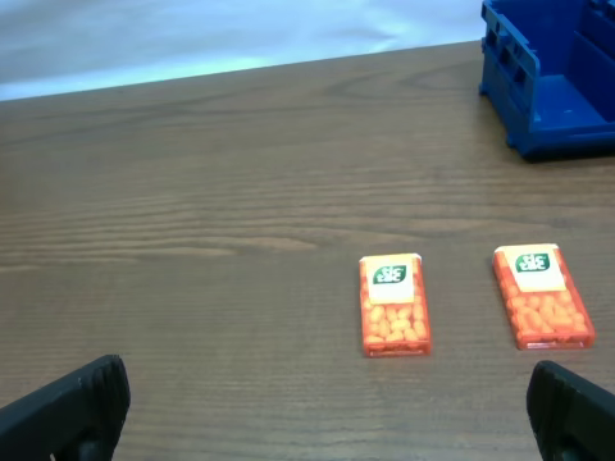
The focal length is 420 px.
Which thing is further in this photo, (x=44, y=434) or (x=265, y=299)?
(x=265, y=299)

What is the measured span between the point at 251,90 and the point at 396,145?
0.222m

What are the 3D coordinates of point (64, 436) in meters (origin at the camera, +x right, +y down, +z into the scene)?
(-0.047, 0.040, 0.082)

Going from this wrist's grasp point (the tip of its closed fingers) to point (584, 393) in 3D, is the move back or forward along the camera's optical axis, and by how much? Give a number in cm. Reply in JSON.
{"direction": "back", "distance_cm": 2.3}

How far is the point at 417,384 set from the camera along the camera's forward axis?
21.2cm

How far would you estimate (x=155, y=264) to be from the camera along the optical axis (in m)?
0.312

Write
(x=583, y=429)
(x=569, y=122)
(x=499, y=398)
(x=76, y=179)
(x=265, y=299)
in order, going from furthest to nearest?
1. (x=76, y=179)
2. (x=569, y=122)
3. (x=265, y=299)
4. (x=499, y=398)
5. (x=583, y=429)

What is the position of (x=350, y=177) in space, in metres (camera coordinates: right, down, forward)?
(0.037, -0.045, 0.351)

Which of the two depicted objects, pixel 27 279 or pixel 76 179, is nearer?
pixel 27 279

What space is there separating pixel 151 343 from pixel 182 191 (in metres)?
0.157

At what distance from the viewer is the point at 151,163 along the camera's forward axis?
1.379 ft

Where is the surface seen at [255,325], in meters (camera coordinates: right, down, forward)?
(-0.032, 0.059, 0.257)

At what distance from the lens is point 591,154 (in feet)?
1.045

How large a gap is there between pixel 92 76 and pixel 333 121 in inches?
14.92

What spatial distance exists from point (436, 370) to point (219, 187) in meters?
0.240

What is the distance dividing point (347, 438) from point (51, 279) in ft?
0.826

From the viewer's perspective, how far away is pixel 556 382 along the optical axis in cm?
8.0

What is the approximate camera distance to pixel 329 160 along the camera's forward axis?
373 millimetres

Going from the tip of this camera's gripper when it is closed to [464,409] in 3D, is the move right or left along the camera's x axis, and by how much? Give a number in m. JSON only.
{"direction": "right", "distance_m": 0.074}

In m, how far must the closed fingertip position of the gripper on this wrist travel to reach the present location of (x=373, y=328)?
0.139

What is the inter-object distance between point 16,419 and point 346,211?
10.45 inches

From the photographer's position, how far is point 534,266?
239 mm

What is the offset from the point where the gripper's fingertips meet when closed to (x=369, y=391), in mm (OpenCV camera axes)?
(29, 48, 118)

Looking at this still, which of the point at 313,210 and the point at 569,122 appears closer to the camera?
the point at 313,210

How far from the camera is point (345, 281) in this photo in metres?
0.271

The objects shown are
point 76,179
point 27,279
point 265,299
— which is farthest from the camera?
point 76,179

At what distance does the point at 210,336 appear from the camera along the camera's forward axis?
10.09 inches
